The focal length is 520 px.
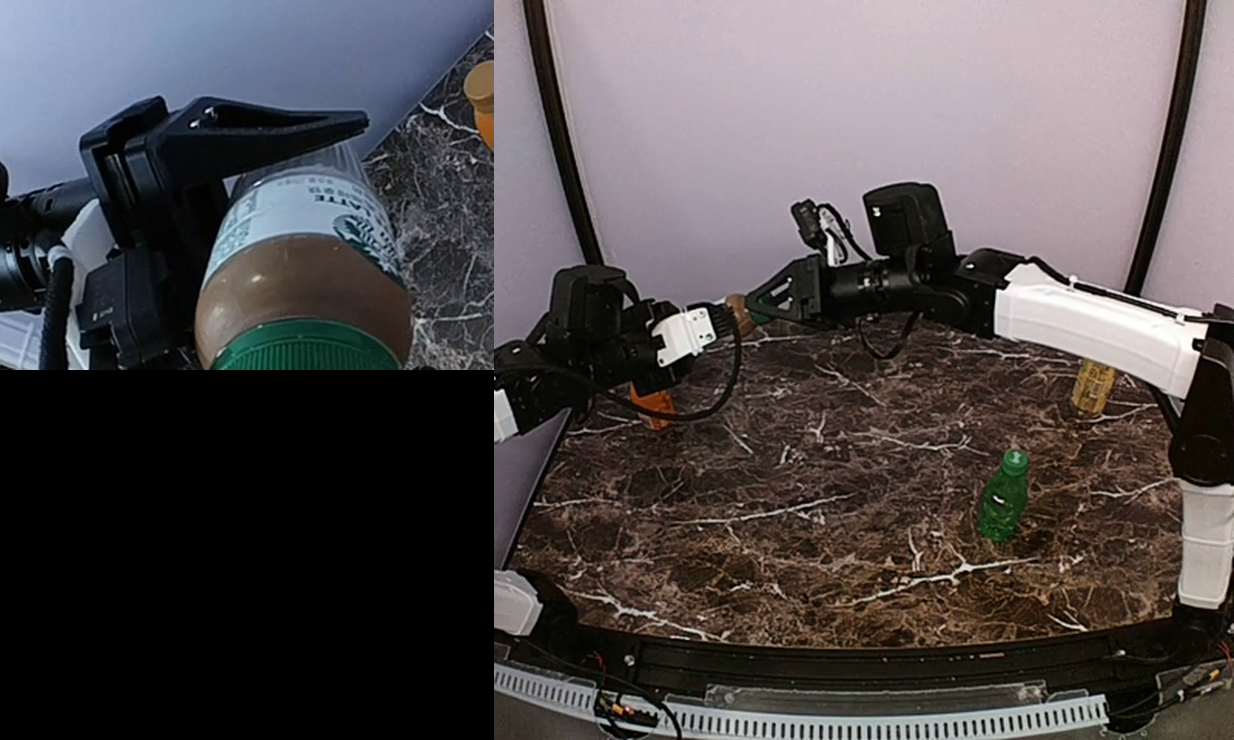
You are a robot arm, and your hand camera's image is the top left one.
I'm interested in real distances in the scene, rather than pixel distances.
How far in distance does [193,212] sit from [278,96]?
424mm

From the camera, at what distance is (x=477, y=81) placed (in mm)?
367

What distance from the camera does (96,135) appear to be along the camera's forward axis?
0.610ft

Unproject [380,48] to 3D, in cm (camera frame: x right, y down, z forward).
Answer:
(15.8, -16.1, 58.7)

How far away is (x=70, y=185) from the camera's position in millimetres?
219

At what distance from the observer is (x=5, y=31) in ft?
1.611

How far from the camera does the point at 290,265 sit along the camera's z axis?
0.104 m

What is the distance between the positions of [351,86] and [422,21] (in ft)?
0.391

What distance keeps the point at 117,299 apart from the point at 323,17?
491mm

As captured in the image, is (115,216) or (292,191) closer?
(292,191)

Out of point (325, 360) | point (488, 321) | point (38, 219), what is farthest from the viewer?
point (488, 321)

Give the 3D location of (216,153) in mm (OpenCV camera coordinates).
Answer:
(-11, -11, 180)

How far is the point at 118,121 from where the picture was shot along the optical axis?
0.190 m

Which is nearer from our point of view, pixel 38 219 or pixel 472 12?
pixel 38 219

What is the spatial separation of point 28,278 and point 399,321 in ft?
0.563

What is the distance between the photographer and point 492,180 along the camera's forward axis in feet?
1.481

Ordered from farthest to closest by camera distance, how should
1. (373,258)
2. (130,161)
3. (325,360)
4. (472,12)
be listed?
(472,12) > (130,161) > (373,258) > (325,360)

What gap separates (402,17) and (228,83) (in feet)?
0.723

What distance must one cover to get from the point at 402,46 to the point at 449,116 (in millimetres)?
115

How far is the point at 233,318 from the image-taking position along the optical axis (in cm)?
10.1

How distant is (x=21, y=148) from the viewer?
1.857ft

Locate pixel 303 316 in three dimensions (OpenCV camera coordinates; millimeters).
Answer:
(10, 25, 95)
